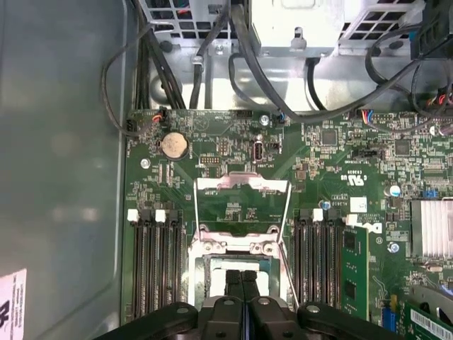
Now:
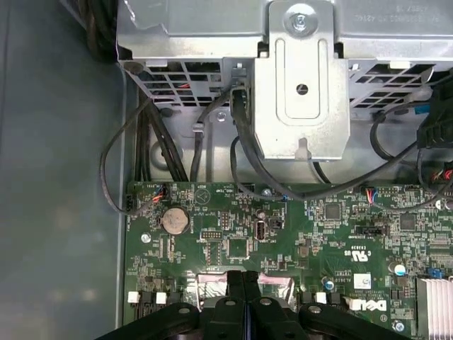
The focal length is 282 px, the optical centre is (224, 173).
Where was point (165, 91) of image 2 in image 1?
[165, 11]
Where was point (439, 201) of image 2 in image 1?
[433, 127]
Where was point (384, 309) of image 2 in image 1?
[380, 231]
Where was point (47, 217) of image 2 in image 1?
[51, 90]
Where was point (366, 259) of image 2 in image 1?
[362, 183]
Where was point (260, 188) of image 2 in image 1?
[258, 115]
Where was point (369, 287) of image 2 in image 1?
[365, 210]
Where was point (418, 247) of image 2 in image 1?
[413, 172]
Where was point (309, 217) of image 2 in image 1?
[306, 142]
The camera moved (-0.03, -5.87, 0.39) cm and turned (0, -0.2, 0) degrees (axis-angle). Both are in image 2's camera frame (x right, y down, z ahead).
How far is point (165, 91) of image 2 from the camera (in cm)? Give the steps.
In image 1: (165, 11)
Lens distortion: small
With the camera's turn undone = (165, 11) rotated by (0, 0.2, 0) degrees = (166, 11)
Shift in y = 11 − 91 = -80 px
Pixels from centre = 11 − 173 = -162 px
Depth = (focal length × move down − pixels from centre × move ahead) / shift = (282 × (-5.87) − (-162) × 0.39) / (-80) = (-1655.34 − (-63.18)) / (-80) = -1592.16 / (-80) = 19.9 cm
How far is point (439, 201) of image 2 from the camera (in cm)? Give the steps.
In image 1: (433, 127)
Lens distortion: small
With the camera's turn undone = (433, 127) rotated by (0, 0.2, 0) degrees = (435, 127)
Shift in y = 127 − 201 = -74 px
Pixels from centre = 127 − 173 = -46 px
Depth = (focal length × move down − pixels from centre × move ahead) / shift = (282 × (-5.87) − (-46) × 0.39) / (-74) = (-1655.34 − (-17.94)) / (-74) = -1637.4 / (-74) = 22.1 cm
